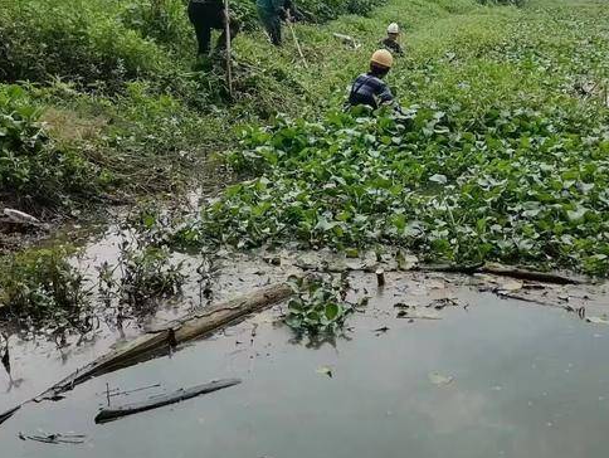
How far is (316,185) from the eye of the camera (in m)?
6.40

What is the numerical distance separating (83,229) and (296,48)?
26.8 feet

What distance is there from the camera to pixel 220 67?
986 cm

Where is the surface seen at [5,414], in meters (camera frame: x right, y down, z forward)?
(-1.39, 0.86, 3.84)

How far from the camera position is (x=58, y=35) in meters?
8.99

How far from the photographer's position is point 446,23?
819 inches

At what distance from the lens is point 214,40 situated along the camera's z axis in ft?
36.5

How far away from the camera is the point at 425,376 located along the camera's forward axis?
13.1 ft

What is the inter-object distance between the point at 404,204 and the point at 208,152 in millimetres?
2680

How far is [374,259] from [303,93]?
5.30 m

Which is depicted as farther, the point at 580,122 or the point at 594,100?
the point at 594,100

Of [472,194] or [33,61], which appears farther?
[33,61]

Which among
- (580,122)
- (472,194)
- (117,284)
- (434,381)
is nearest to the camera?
(434,381)

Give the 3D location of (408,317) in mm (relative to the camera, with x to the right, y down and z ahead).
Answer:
(602, 510, 4591)

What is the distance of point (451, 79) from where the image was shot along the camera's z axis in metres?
10.3

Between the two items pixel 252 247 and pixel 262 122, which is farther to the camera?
pixel 262 122

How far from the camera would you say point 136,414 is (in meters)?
3.83

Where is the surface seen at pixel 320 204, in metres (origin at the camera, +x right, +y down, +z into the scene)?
(0.12, -0.19, 5.98)

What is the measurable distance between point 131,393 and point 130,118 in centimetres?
458

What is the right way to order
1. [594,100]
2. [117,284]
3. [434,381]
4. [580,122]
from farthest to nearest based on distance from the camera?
[594,100] → [580,122] → [117,284] → [434,381]

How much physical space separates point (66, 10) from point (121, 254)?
5.13 meters

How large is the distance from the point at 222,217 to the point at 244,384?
200cm

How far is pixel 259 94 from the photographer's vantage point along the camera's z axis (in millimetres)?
9631
